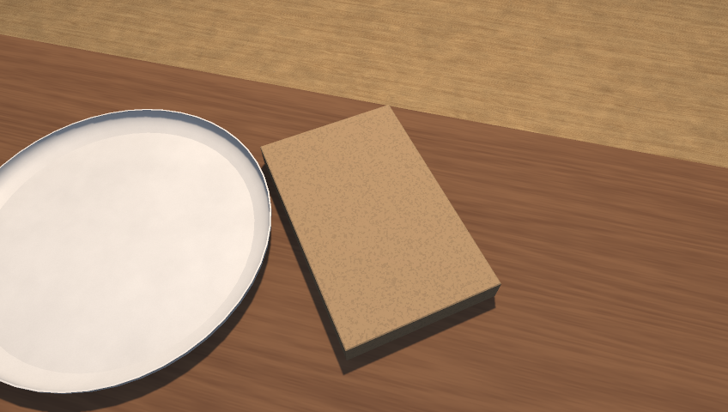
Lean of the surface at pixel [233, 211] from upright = 90°
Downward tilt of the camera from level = 58°
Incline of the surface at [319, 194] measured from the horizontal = 0°
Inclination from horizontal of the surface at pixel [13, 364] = 22°
